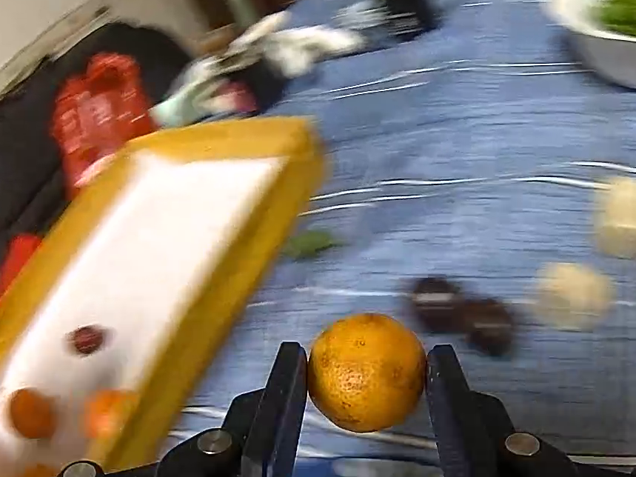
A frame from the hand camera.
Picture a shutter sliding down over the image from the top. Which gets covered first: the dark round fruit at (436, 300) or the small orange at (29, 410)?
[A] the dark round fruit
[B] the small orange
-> A
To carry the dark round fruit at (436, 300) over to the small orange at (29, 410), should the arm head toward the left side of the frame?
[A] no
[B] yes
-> B
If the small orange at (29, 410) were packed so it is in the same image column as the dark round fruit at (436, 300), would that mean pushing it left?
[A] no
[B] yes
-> A
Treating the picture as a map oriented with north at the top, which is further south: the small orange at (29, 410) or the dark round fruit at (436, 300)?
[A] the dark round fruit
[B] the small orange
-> B
